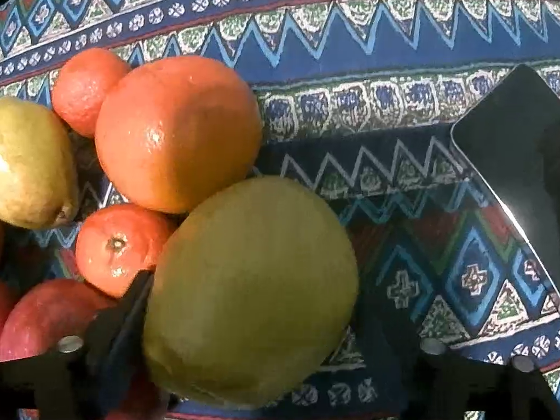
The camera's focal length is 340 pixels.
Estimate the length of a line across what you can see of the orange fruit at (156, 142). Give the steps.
Real size ≈ 6.4 cm
Endpoints: (105, 174), (249, 87)
Size in the image = √((249 − 105)² + (174 − 87)²) = 168 px
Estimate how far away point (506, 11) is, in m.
0.14
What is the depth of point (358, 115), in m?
0.15
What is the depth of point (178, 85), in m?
0.11
